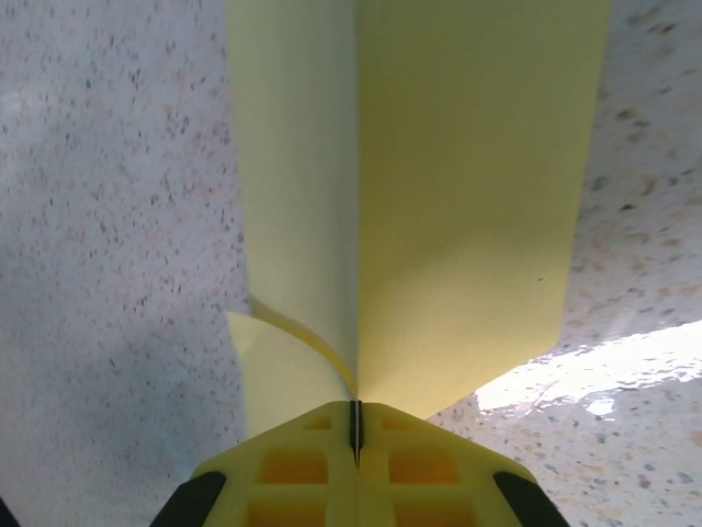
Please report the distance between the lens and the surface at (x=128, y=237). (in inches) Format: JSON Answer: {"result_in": 7.6}
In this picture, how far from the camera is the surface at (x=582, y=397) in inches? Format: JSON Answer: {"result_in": 4.6}
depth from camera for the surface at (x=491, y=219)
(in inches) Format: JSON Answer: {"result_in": 4.3}
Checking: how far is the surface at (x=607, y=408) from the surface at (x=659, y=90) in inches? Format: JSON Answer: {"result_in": 3.2}
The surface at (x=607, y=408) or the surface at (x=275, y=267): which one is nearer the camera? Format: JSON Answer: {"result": "surface at (x=607, y=408)"}
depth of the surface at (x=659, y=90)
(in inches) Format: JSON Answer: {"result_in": 3.4}
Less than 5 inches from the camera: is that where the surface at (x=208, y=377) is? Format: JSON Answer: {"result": false}
